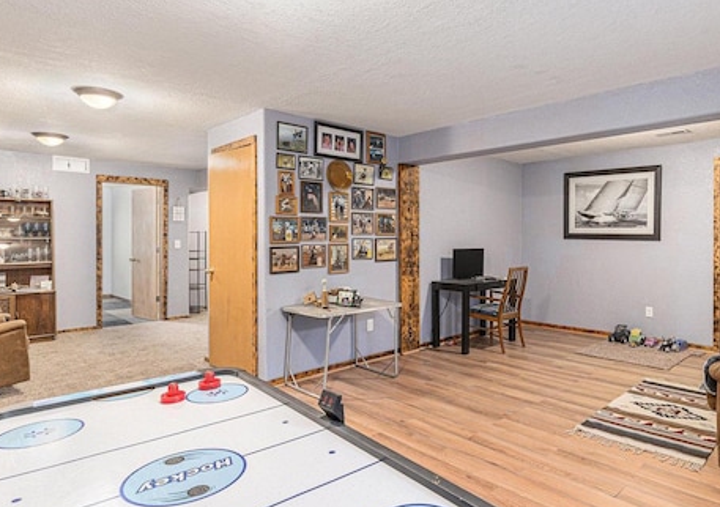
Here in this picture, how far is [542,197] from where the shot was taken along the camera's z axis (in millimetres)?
6750

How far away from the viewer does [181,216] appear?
7.88 m

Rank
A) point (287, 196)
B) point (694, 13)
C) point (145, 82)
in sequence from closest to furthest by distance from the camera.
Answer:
point (694, 13) → point (145, 82) → point (287, 196)

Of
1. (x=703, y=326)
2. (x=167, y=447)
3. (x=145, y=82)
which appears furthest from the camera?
(x=703, y=326)

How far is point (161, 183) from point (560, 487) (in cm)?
692

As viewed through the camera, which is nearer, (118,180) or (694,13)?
(694,13)

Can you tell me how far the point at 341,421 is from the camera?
4.90 ft

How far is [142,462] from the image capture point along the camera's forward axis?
130cm

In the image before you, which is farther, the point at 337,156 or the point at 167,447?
the point at 337,156

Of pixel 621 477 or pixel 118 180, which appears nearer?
pixel 621 477

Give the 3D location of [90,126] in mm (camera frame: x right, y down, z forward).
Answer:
(-2552, -1204, 5043)

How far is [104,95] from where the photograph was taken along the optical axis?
3728 mm

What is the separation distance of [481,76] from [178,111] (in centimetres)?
254

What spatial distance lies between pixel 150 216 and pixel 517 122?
19.4 ft

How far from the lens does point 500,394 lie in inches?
152

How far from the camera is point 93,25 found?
8.73ft

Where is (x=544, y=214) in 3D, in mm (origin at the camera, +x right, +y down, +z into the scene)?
(2596, -537, 6735)

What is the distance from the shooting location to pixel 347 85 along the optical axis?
3512 mm

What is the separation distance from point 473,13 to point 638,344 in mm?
4669

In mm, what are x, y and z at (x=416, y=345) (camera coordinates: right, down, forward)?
(645, 1033, 5435)

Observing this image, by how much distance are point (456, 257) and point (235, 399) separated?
4.26 m

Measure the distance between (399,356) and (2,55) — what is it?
390 centimetres

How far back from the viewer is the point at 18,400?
4.04 meters
